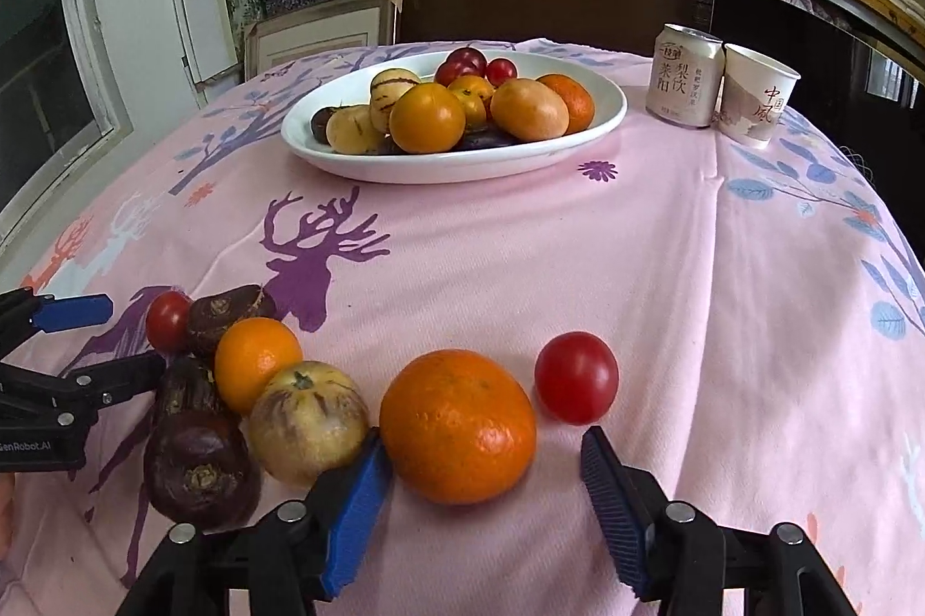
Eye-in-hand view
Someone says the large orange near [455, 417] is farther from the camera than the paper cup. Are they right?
No.
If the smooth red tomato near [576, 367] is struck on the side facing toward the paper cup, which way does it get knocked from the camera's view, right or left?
Left.
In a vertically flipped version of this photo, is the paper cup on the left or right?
Right.
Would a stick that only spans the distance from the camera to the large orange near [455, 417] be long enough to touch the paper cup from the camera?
No.
